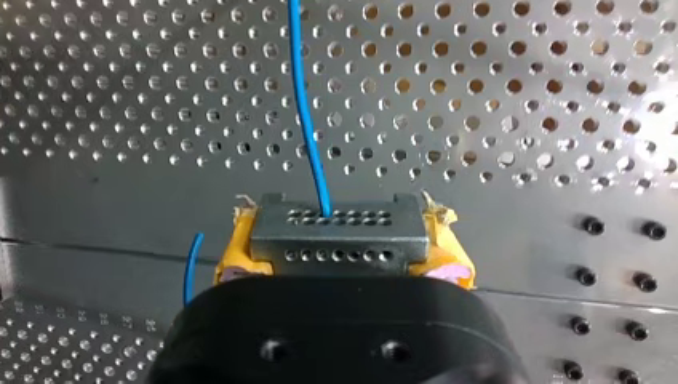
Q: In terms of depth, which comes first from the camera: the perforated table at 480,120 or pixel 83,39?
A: the perforated table at 480,120
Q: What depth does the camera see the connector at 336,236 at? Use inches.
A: about 4.6 in
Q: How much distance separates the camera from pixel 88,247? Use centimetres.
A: about 36.6 cm
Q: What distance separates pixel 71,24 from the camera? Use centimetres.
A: about 33.7 cm
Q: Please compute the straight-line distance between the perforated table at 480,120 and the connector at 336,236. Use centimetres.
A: about 18.9 cm
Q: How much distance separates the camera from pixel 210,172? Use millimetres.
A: about 324 mm
